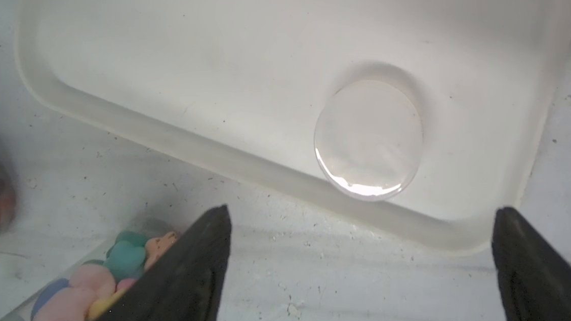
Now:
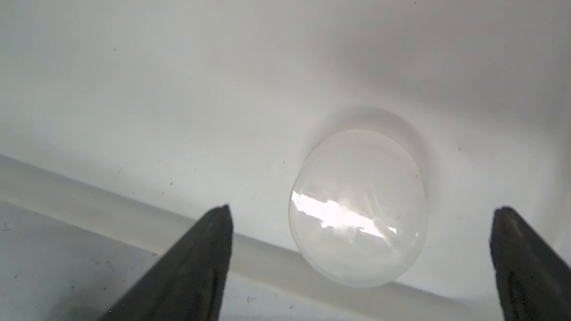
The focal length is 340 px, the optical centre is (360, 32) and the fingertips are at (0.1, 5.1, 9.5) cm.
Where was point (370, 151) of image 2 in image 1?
[378, 98]
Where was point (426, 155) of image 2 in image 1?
[423, 101]
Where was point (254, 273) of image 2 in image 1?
[287, 190]
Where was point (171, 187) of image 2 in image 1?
[224, 124]
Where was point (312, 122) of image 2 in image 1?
[333, 70]
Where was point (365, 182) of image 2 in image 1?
[371, 128]
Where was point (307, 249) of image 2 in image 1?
[331, 175]
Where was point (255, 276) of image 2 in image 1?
[287, 196]
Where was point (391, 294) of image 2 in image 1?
[394, 214]
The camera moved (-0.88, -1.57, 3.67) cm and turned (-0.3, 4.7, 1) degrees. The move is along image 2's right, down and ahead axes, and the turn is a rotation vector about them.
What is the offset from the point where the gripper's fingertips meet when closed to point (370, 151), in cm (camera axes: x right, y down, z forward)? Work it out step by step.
In image 1: (378, 98)
Lens distortion: small
Without the rotation = (378, 98) rotated by (0.3, -4.7, -1) degrees = (351, 96)
Shift in y = 96 - 151 = -55 px
Pixels from centre = 96 - 32 = 64 px
Depth = (focal length * move down - pixels from centre * move ahead) / shift = (340 * (-1.57) - 64 * 3.67) / (-55) = (-533.8 - 234.88) / (-55) = -768.68 / (-55) = 14.0 cm
Right of the camera ~ 0.4 cm
Down from the camera ~ 4.6 cm
Offset = (right, down, depth) - fingertips = (0.4, 4.6, 14.0) - (0.1, 5.1, 9.5) = (0.3, -0.5, 4.5) cm
Would closing now pinch that exact spot? no
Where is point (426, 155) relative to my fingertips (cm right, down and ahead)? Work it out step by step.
In image 1: (423, 101)
Lens distortion: small
Without the rotation = (423, 101) rotated by (0.3, -4.7, -1) degrees = (396, 97)
Shift in y = 97 - 155 = -58 px
Pixels from centre = 97 - 32 = 65 px
Depth = (focal length * move down - pixels from centre * move ahead) / shift = (340 * (-1.57) - 65 * 3.67) / (-58) = (-533.8 - 238.55) / (-58) = -772.35 / (-58) = 13.3 cm
Right of the camera ~ 2.6 cm
Down from the camera ~ 4.5 cm
Offset = (right, down, depth) - fingertips = (2.6, 4.5, 13.3) - (0.1, 5.1, 9.5) = (2.5, -0.6, 3.8) cm
Would closing now pinch that exact spot? no
